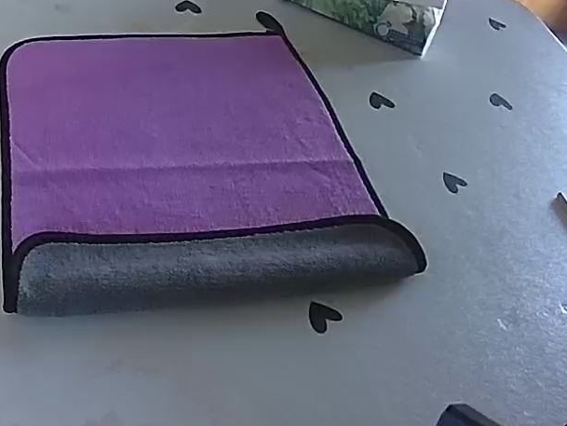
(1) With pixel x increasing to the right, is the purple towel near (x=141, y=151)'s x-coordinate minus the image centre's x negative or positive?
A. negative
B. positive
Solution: A
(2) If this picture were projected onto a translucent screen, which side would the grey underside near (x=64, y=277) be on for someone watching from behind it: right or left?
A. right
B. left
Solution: A
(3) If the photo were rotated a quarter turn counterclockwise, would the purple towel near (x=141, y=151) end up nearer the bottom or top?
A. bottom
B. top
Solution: A
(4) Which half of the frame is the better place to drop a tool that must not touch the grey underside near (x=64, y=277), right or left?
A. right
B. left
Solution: A
